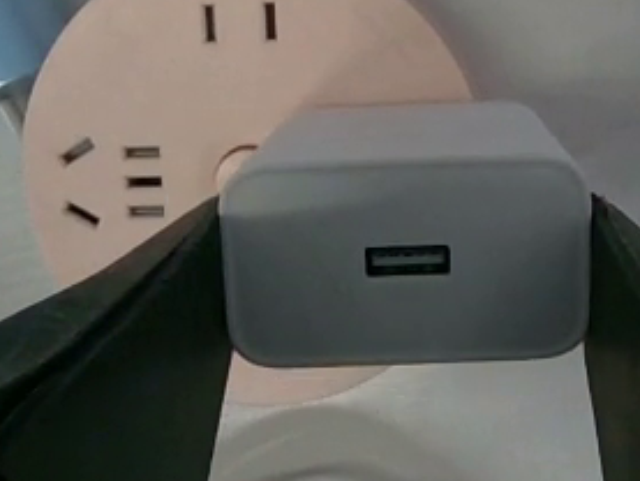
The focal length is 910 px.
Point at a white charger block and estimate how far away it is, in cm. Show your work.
Pixel: (393, 234)
Endpoints: (223, 241), (588, 227)
Apparent size = sqrt((588 - 223)**2 + (241 - 227)**2) = 365 px
Physical size ~ 5.1 cm
Distance = focal length * physical size / apparent size = 910 * 5.1 / 365 = 12.7 cm
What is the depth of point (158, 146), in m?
0.187
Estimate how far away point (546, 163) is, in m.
0.128
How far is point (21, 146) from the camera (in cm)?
20.6
